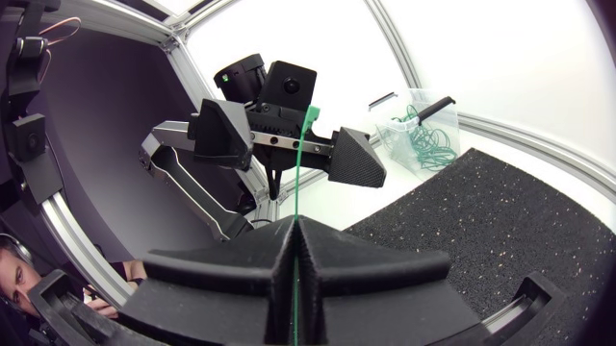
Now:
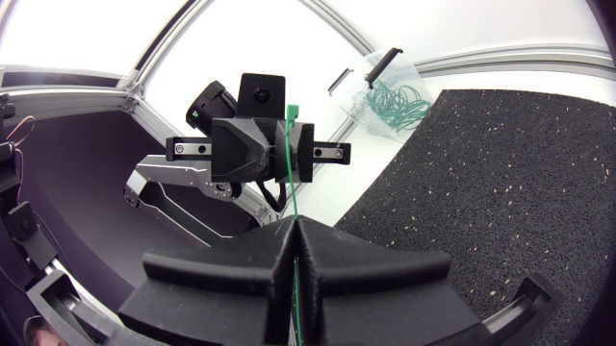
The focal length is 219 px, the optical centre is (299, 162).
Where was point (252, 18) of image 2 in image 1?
[321, 9]
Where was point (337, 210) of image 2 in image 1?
[343, 218]
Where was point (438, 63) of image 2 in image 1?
[474, 122]
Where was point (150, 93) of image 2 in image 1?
[193, 40]
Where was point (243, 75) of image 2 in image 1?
moved
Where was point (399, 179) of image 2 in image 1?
[413, 212]
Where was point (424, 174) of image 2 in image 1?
[437, 216]
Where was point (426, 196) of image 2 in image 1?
[434, 236]
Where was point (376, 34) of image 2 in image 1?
[429, 74]
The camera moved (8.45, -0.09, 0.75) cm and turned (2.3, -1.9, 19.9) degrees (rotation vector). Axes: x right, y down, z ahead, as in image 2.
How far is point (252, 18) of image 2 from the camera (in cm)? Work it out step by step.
In image 1: (321, 9)
Lens distortion: too large to triangulate
Estimated depth ≈ 67.9 cm
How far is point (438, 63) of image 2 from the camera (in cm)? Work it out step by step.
In image 1: (474, 122)
Lens distortion: too large to triangulate
Estimated depth ≈ 46.8 cm
